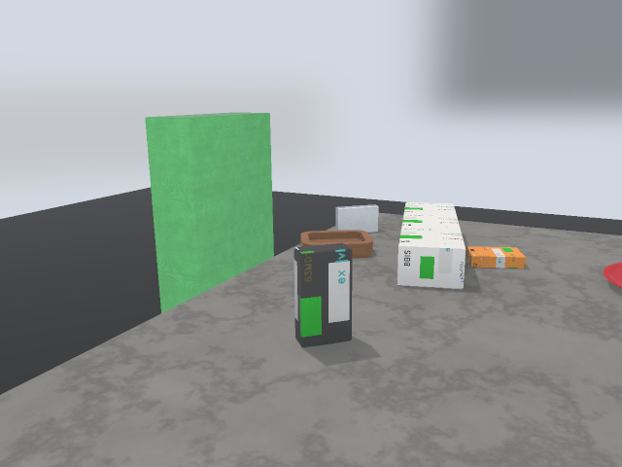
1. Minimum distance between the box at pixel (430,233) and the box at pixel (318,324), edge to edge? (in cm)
11.8 cm
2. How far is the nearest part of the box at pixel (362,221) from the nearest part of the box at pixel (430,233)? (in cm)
3.5 cm
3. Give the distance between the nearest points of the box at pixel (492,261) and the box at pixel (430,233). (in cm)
1.0 cm
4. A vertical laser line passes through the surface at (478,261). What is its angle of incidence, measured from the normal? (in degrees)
88 degrees
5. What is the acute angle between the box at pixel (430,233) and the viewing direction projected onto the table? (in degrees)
12 degrees
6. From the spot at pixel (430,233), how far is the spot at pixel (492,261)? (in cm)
7.7 cm
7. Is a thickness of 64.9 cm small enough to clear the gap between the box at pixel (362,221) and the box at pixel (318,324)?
nope
